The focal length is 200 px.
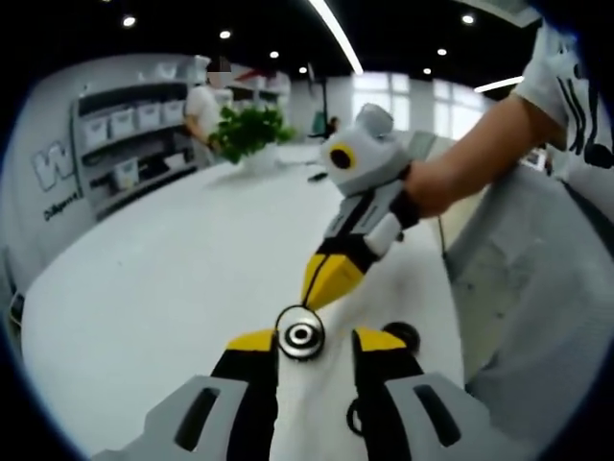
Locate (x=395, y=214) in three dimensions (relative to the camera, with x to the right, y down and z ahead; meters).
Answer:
(0.068, -0.018, 0.156)

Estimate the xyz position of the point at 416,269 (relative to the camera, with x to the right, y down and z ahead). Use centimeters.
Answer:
(14.7, 4.6, 26.0)

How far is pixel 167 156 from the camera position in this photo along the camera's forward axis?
6.033 ft

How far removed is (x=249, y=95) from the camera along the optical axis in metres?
2.743

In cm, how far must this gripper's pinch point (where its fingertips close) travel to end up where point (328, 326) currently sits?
8.9

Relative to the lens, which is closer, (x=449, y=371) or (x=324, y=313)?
(x=449, y=371)

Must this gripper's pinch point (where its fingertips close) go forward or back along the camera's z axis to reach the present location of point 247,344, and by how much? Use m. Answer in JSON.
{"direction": "back", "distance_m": 0.027}

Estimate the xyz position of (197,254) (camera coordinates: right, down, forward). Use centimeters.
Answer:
(-20.5, 3.0, 32.0)

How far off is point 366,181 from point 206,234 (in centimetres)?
33.3

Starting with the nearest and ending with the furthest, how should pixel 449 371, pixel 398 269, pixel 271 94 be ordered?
pixel 449 371
pixel 398 269
pixel 271 94

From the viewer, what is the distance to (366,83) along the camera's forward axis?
359.0 cm

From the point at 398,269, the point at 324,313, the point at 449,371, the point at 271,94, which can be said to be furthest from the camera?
the point at 271,94

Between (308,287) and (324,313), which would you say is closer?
(308,287)

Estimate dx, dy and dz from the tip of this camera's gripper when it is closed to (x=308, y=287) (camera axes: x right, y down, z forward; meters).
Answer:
(-0.007, -0.017, 0.047)

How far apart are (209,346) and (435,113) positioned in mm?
5164

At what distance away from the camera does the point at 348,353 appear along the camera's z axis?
16.6 centimetres

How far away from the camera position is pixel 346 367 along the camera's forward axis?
0.505ft

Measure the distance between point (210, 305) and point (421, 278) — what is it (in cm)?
27.6

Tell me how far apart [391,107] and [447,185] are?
4781mm

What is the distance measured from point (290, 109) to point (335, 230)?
490.5 centimetres

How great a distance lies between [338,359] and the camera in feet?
0.531

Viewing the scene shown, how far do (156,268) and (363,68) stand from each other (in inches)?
206.64

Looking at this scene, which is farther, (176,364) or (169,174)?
(169,174)

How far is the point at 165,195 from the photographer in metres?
0.714

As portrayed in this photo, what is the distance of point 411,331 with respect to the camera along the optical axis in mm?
156

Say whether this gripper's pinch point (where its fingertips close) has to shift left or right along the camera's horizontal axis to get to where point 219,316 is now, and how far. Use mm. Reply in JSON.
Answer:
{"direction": "left", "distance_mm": 112}

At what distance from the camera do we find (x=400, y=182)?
16.7 centimetres
